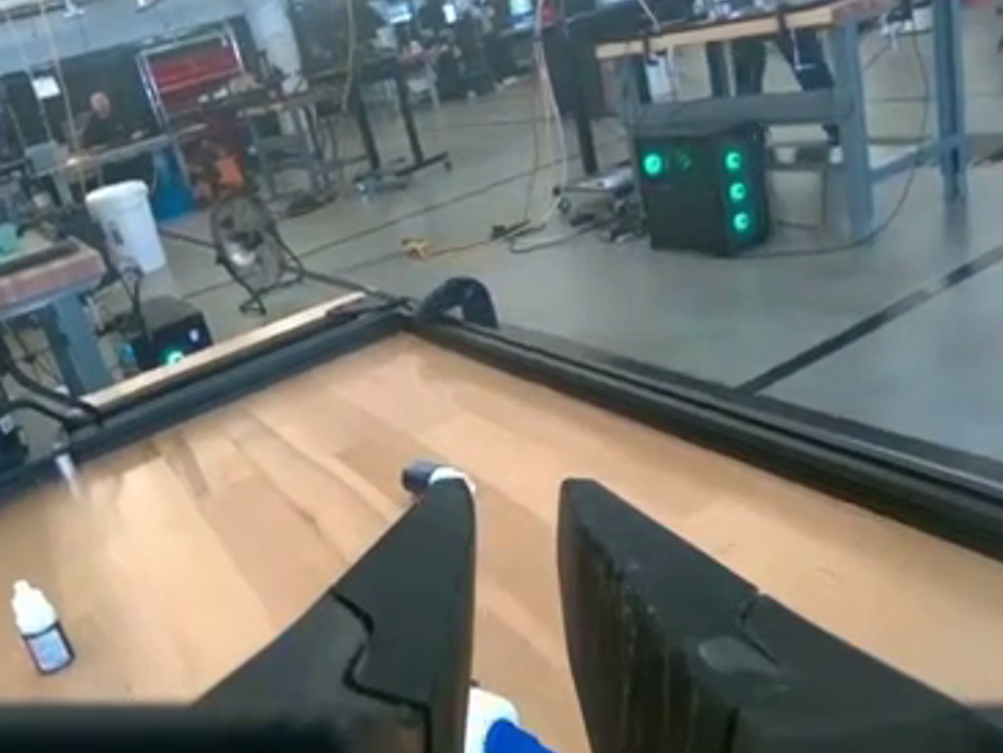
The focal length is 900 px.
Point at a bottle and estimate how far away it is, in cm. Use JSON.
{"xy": [37, 616], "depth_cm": 44.6}
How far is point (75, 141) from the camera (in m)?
4.123
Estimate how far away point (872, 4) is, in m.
2.824
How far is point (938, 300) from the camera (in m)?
2.583
